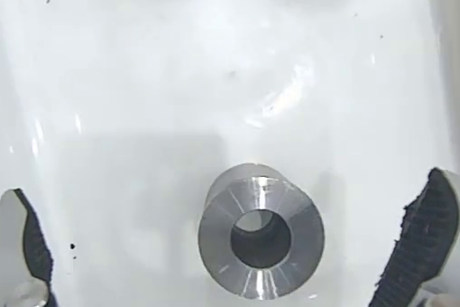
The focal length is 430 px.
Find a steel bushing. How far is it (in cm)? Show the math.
Location: (262, 244)
Opposite edges: (207, 194), (309, 276)
Apparent size = √((309 - 207)² + (276 - 194)²) = 131 px
Actual size ≈ 4.0 cm
Distance = focal length · actual size / apparent size = 430 · 4.0 / 131 = 13.1 cm
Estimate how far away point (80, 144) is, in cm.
17.6
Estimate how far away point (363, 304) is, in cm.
18.0
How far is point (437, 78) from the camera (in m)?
0.168
